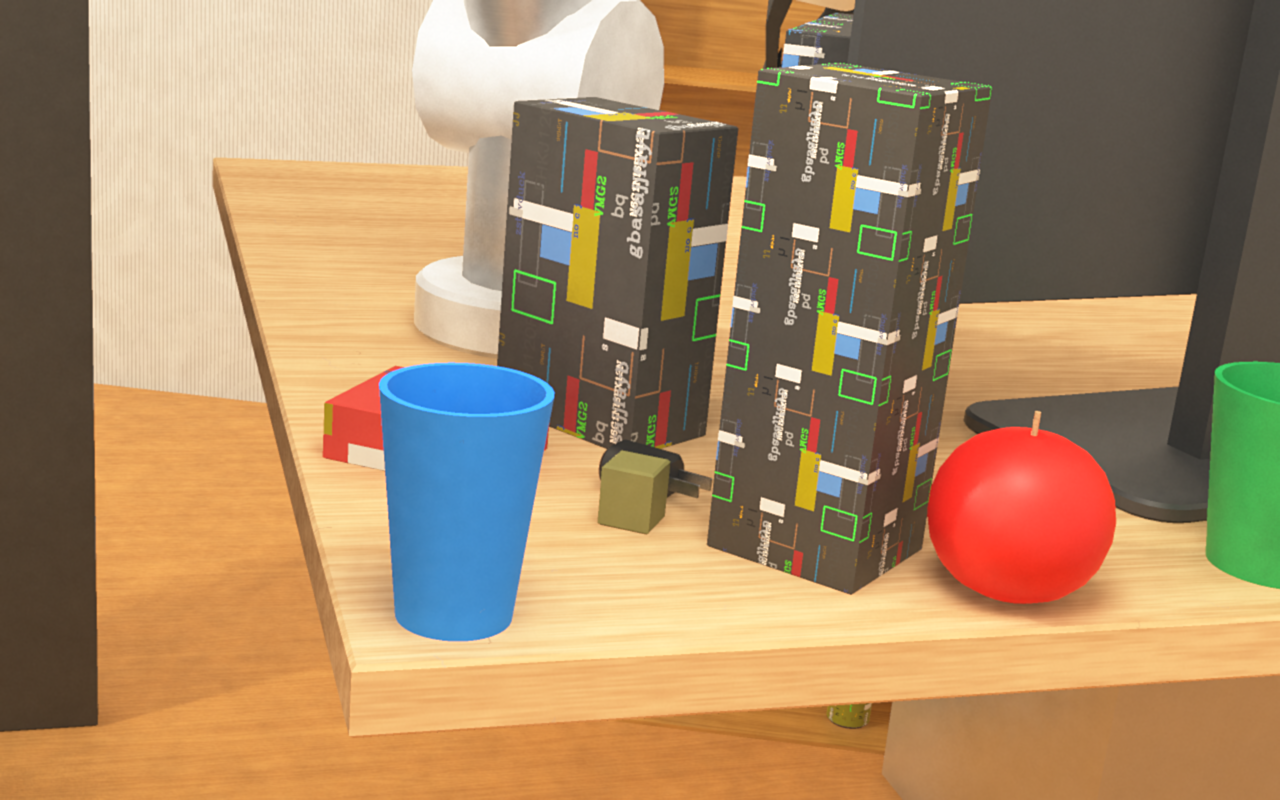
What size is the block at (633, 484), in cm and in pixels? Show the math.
True span ≈ 3.5 cm
Endpoints: (629, 530), (637, 454)
Span in pixels = √((637 - 629)² + (530 - 454)²) = 76 px
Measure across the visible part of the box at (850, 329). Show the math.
True span ≈ 9.9 cm
Endpoints: (732, 311), (952, 345)
Span in pixels = √((952 - 732)² + (345 - 311)²) = 223 px
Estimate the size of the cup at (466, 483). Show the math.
True span ≈ 10.8 cm
Endpoints: (466, 363), (466, 640)
Span in pixels = 640 - 363 = 277 px
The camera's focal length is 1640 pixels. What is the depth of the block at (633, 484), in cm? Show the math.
Depth = focal length × true span / span in pixels = 1640 × 3.5 / 76 = 75.5 cm
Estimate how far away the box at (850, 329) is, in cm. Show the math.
Depth = focal length × true span / span in pixels = 1640 × 9.9 / 223 = 72.8 cm
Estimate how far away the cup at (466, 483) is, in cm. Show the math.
Depth = focal length × true span / span in pixels = 1640 × 10.8 / 277 = 63.9 cm
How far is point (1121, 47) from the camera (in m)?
0.803
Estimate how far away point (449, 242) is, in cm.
126.7
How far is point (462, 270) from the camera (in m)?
1.021
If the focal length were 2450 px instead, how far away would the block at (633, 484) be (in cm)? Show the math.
Depth = focal length × true span / span in pixels = 2450 × 3.5 / 76 = 112.8 cm
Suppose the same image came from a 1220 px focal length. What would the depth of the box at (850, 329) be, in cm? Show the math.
Depth = focal length × true span / span in pixels = 1220 × 9.9 / 223 = 54.2 cm
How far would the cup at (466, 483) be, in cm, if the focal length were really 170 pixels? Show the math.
Depth = focal length × true span / span in pixels = 170 × 10.8 / 277 = 6.6 cm
